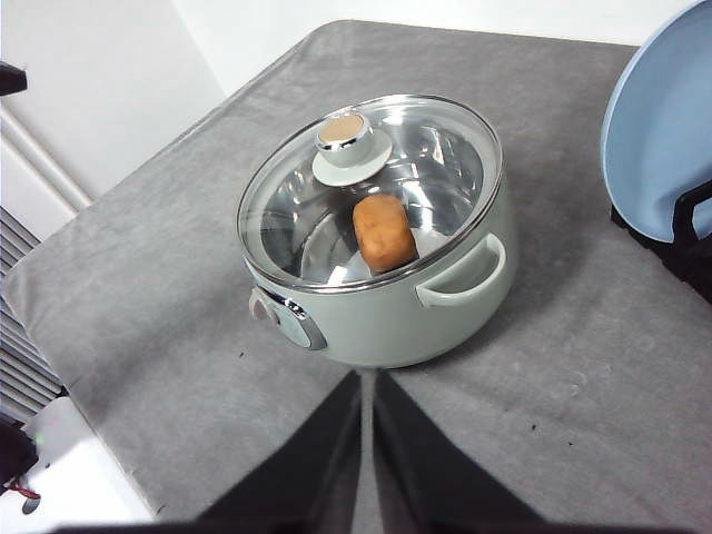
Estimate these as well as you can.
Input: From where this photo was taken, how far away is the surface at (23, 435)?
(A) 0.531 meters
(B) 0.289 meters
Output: A
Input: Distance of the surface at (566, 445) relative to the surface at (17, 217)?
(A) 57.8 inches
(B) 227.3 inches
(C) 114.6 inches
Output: A
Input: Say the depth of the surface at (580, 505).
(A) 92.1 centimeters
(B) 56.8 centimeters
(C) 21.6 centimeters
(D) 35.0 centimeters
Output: D
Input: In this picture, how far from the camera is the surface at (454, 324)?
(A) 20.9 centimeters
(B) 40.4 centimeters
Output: B
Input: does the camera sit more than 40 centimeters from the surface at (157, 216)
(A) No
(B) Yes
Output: B
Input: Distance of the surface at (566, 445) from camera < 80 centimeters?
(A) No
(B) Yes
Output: B
